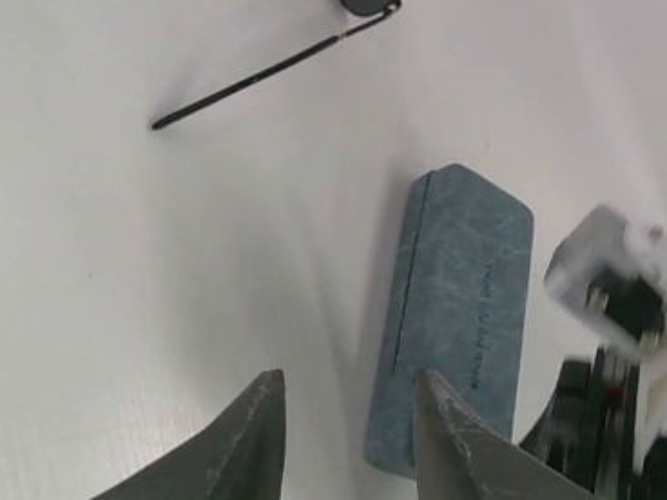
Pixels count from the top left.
**Question:** What's the camera's distance to pixel 334,462 in meters? Answer in JSON.
**Answer:** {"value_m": 0.319}

**Question:** What's the camera's distance to pixel 608,301 in meters? Answer in JSON.
**Answer:** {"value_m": 0.209}

**Question:** What's the camera's distance to pixel 124,250 in meters? Answer in JSON.
**Answer:** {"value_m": 0.295}

**Question:** What's the camera's distance to pixel 381,450 in meters? Answer in JSON.
**Answer:** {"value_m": 0.310}

**Question:** What's the camera's distance to pixel 372,464 in meters? Answer in JSON.
**Answer:** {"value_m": 0.320}

**Question:** What's the camera's distance to pixel 115,348 in meters? Answer in JSON.
**Answer:** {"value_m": 0.280}

